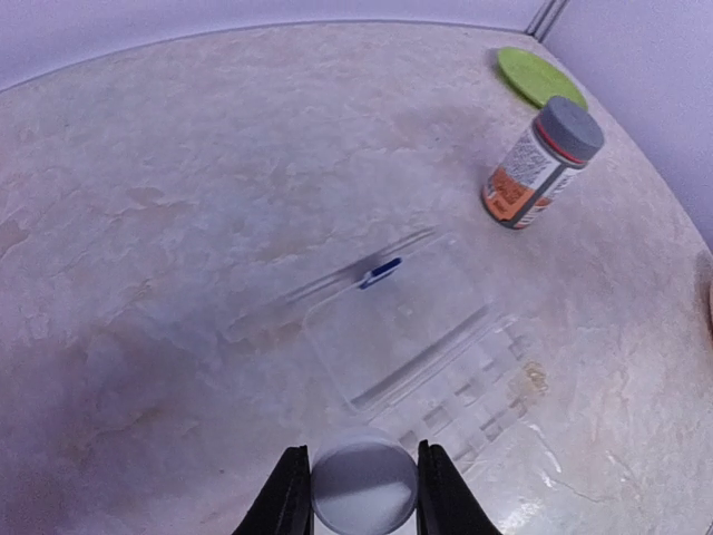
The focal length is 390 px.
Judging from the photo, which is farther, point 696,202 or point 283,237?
point 696,202

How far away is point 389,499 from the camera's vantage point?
83mm

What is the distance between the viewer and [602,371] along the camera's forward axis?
0.888 feet

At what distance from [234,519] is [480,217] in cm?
27.7

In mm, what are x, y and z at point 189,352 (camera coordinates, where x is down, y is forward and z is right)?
(47, 204, -94)

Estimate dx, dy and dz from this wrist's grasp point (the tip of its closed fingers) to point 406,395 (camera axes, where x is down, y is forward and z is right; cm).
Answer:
(2.5, 13.1, 2.7)

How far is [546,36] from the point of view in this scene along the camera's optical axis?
63.1cm

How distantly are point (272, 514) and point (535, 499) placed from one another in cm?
22.3

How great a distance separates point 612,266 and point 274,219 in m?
0.317

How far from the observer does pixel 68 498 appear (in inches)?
5.68

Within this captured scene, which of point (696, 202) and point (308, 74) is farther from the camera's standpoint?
point (696, 202)

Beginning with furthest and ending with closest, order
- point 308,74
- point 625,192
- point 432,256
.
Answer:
point 625,192 > point 308,74 > point 432,256

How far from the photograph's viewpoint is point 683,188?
0.509 m

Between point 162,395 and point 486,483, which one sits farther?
point 486,483

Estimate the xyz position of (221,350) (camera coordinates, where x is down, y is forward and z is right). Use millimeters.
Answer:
(46, 210, -77)

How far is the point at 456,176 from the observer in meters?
0.326

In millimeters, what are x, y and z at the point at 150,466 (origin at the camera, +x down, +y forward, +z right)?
(104, 169, -108)

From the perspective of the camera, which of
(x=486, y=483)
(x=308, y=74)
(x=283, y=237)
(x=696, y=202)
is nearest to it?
(x=486, y=483)

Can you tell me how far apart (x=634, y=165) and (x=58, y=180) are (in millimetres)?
668

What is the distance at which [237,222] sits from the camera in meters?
0.251

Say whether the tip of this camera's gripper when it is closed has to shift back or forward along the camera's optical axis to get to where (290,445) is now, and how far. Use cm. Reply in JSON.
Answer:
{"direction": "forward", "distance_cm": 10.0}

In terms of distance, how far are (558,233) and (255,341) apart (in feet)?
0.914

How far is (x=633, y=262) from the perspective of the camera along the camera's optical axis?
34.9cm

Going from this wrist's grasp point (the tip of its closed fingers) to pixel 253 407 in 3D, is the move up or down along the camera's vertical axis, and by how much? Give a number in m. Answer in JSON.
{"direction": "down", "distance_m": 0.025}

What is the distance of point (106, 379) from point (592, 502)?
1.080ft

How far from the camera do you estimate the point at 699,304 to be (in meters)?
0.360

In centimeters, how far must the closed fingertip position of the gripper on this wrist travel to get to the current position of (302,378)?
12.5
